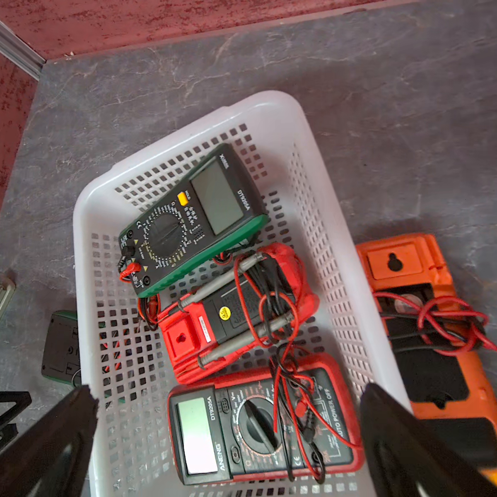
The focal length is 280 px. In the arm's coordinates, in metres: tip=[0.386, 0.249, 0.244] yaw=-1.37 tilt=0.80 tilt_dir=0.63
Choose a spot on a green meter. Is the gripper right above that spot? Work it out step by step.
Green meter: pixel (195, 219)
Going straight down, the gripper lands at: (304, 348)
Error right in the picture ≈ -0.090 m
Error up in the picture ≈ 0.116 m
Picture right, in the arm's axes = (cos(yaw), sin(yaw)) = (cos(-1.37), sin(-1.37)) = (0.199, -0.980)
Picture up, in the arm's axes = (-sin(yaw), cos(yaw)) = (0.980, 0.199)
Move = error right × picture right + error up × picture up = -0.090 × (0.199, -0.980) + 0.116 × (0.980, 0.199) = (0.096, 0.111) m
Goal = tip + move = (0.386, 0.249) + (0.096, 0.111) = (0.482, 0.360) m
Distance to move = √(0.096² + 0.111²) = 0.147 m
Lined up (within 0.02 m)? 0.147 ≥ 0.02, so no
